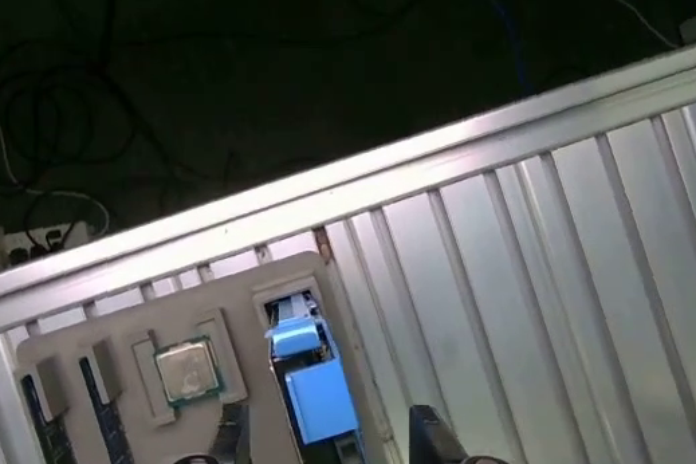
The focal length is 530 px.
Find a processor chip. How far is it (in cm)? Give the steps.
Location: (185, 365)
Edge pixels: (179, 343), (196, 397)
Span in the image = √((196 - 179)² + (397 - 343)²) = 57 px
Actual span ≈ 3.5 cm
Depth = focal length × actual span / span in the image = 530 × 3.5 / 57 = 32.5 cm
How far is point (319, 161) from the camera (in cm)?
118.3
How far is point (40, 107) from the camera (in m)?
1.181
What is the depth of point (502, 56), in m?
1.196
